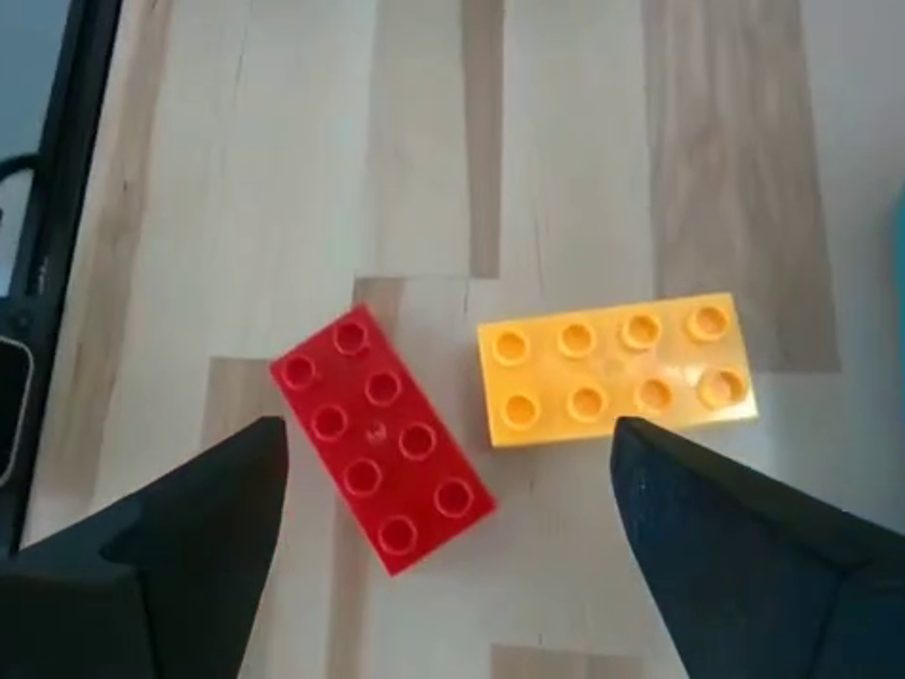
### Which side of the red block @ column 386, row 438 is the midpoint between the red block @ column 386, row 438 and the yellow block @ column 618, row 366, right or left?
right

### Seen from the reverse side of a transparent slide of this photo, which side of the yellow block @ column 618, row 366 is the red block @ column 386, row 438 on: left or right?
right

